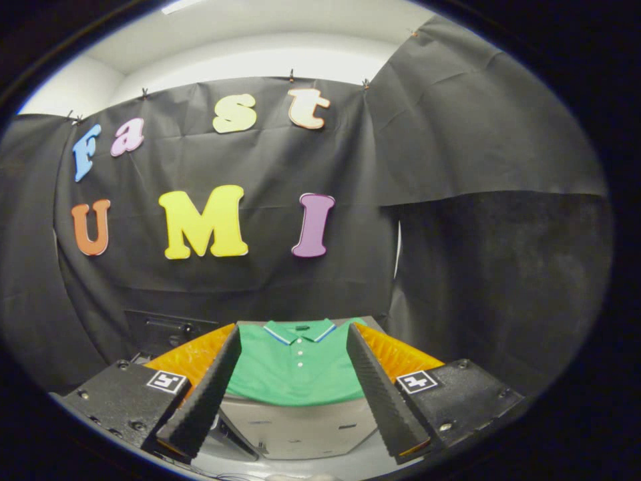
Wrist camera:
Depth check: which is nearer the camera, the green polo shirt near 295,367 or the surface at 360,178?
the green polo shirt near 295,367
Given 10 cm, is the surface at 300,363 nearer the camera than that? True or false?
false
Find the distance between the surface at 367,236 and the camera. I need it in cm.
87.5 cm
Please report the distance between the lens and the surface at 298,157. I need it in cm.
82.3 cm
